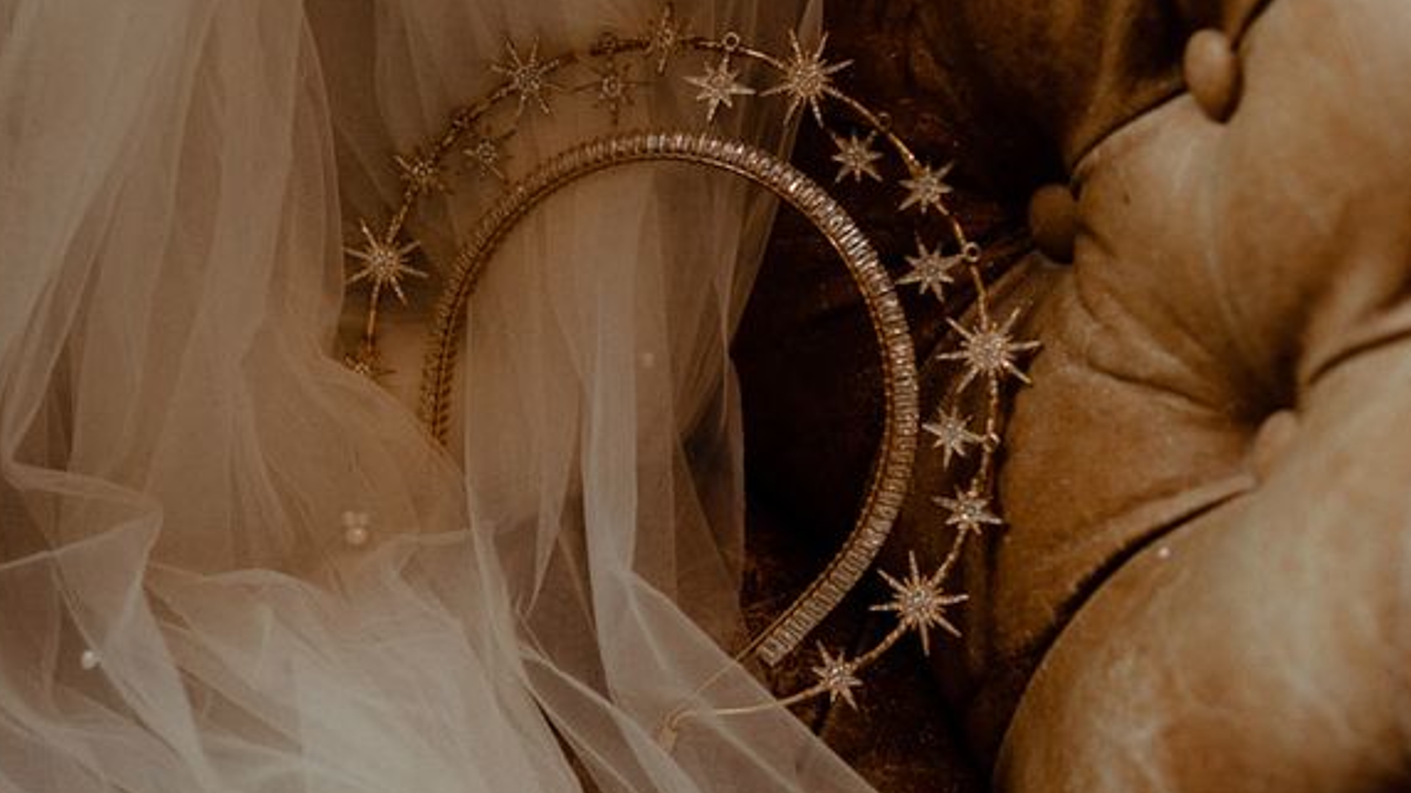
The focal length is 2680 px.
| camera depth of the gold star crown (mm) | 737 |
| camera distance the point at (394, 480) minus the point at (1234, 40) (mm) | 99 |
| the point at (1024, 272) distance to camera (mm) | 745 |
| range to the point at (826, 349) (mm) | 770 |
